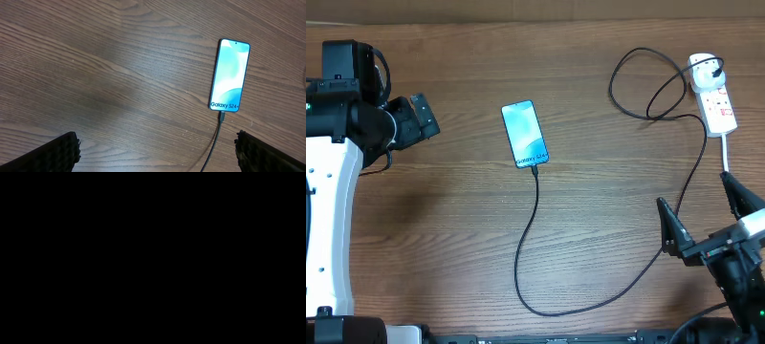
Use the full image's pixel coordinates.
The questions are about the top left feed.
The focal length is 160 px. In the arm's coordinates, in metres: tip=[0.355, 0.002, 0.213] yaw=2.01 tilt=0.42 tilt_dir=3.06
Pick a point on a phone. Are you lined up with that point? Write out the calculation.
Phone: pixel (230, 75)
Spot straight below the gripper: (129, 92)
Offset right in the picture ≈ 0.221 m
Offset up in the picture ≈ 0.036 m
Picture right, in the arm's axes = (cos(yaw), sin(yaw)) = (cos(2.01), sin(2.01)) = (-0.425, 0.905)
Picture up, in the arm's axes = (-sin(yaw), cos(yaw)) = (-0.905, -0.425)
Move = offset right · picture right + offset up · picture up = 0.221 · (-0.425, 0.905) + 0.036 · (-0.905, -0.425) = (-0.127, 0.185) m
New position = tip + move = (0.355, 0.002) + (-0.127, 0.185) = (0.228, 0.187) m
Distance to move = √((-0.127)² + 0.185²) = 0.224 m
Lined up (within 0.02 m)? 0.224 ≥ 0.02, so no
